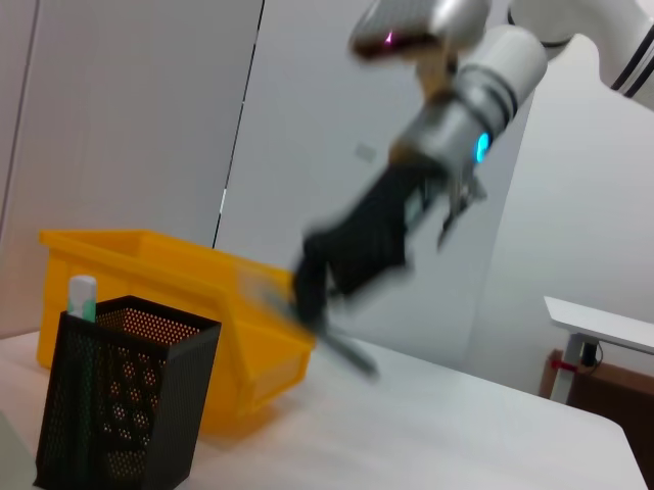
Taking depth into account, pixel [56, 89] and pixel [479, 226] are 0.54 m apart.
Taking depth into account, pixel [38, 52] and pixel [207, 124] are 0.31 m apart.
Taking depth into account, pixel [74, 374] and pixel [593, 298] are 2.65 m apart.
